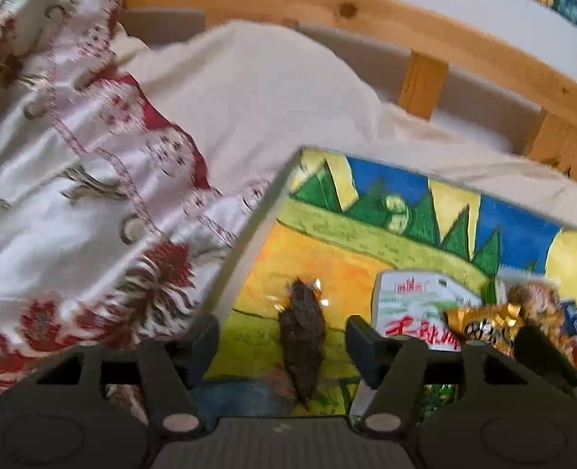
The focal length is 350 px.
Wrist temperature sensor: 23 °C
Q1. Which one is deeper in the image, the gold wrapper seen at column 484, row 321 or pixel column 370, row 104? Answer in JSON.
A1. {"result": "pixel column 370, row 104"}

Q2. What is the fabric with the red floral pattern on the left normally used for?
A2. It is normally used as a cover to keep someone warm in bed.

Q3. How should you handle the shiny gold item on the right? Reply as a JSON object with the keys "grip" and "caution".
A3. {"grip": "light pinch", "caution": "avoid crushing or tearing it"}

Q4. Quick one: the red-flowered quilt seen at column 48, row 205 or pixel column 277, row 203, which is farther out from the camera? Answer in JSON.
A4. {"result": "pixel column 277, row 203"}

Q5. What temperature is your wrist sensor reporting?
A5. My wrist sensor is reporting 23 °C.

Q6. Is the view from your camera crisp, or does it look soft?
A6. The image looks rather soft and blurry, with little fine detail.

